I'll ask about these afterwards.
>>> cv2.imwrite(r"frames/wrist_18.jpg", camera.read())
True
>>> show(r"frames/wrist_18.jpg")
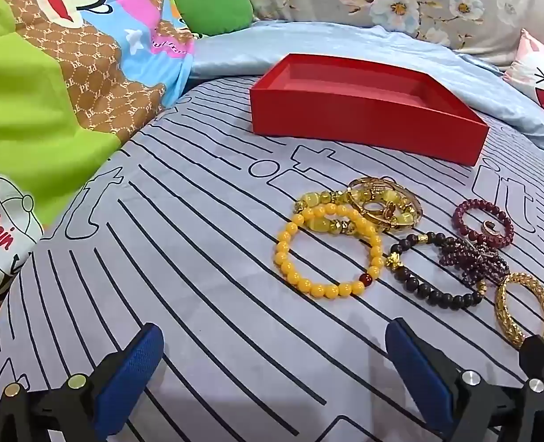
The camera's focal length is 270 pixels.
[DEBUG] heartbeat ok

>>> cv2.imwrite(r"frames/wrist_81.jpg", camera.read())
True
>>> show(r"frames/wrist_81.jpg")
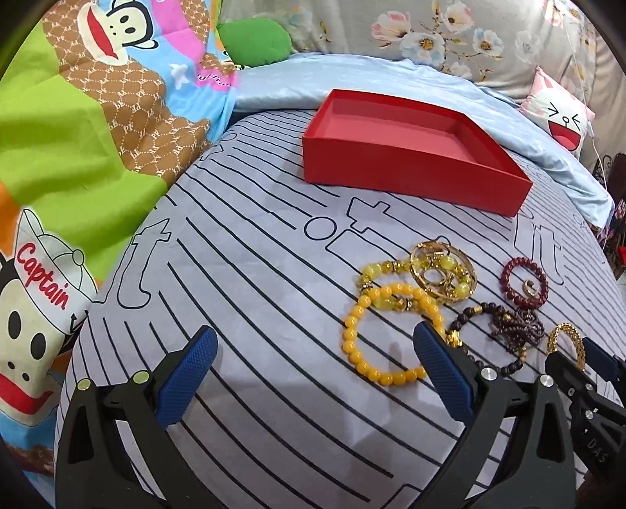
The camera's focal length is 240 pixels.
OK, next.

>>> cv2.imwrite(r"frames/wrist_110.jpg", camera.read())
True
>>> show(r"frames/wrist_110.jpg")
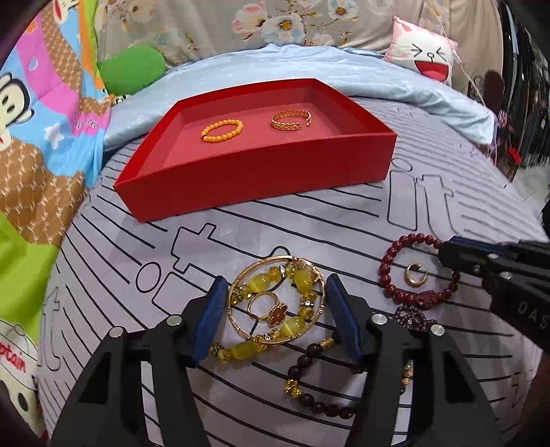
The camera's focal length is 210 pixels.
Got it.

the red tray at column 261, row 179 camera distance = 6.2in
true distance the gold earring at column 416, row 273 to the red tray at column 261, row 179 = 5.3in
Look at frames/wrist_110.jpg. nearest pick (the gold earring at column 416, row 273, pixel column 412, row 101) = The gold earring at column 416, row 273
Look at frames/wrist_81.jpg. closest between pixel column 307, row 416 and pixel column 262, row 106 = Pixel column 307, row 416
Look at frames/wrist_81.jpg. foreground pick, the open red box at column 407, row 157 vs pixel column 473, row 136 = The open red box at column 407, row 157
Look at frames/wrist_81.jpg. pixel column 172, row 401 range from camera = 2.5in
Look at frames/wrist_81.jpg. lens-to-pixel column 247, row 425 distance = 4.0in
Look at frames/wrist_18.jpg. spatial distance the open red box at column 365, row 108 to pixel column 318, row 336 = 7.6in
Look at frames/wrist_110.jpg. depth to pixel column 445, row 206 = 6.1in
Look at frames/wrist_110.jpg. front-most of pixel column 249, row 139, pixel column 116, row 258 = Pixel column 116, row 258
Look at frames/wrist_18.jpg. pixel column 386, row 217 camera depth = 6.8in
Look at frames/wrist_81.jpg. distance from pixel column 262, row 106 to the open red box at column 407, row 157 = 12.6in
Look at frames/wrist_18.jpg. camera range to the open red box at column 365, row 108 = 8.6in
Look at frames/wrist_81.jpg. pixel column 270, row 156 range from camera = 10.6in
